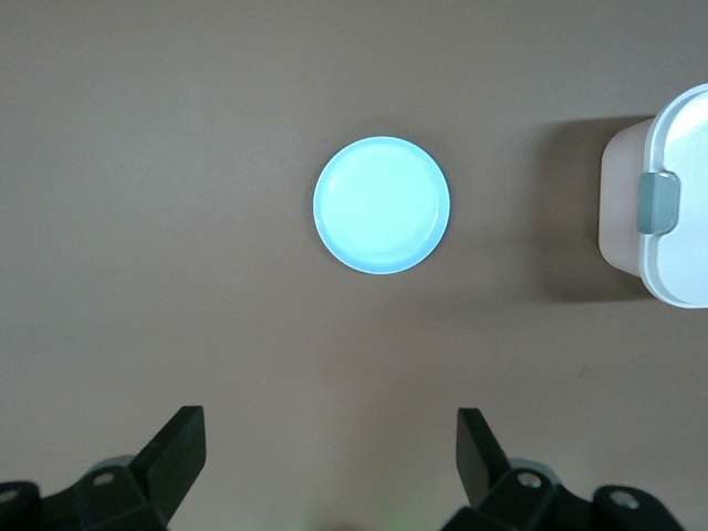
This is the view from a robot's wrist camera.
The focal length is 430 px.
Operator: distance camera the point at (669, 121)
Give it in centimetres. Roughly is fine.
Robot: 44 centimetres
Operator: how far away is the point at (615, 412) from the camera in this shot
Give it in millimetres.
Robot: 655 millimetres
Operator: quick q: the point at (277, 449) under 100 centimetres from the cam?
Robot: yes
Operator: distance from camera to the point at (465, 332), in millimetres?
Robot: 633 millimetres
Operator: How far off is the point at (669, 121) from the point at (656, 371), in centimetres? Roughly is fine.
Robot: 39 centimetres
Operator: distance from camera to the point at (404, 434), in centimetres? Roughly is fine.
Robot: 66 centimetres
